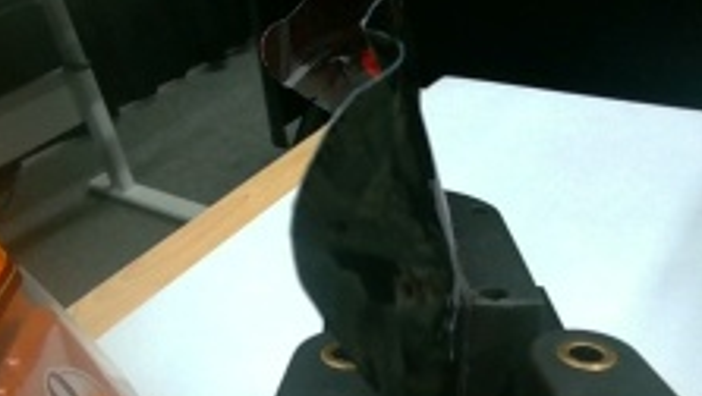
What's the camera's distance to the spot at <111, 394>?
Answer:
0.249 m.
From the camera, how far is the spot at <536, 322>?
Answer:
0.079 m.
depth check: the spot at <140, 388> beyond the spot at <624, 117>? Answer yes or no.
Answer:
No.
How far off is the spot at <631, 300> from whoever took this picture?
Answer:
0.405 m.
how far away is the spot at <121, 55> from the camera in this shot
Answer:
2.411 m.
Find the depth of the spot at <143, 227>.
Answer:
1.827 m.
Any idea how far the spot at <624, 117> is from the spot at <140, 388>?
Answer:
0.458 m.
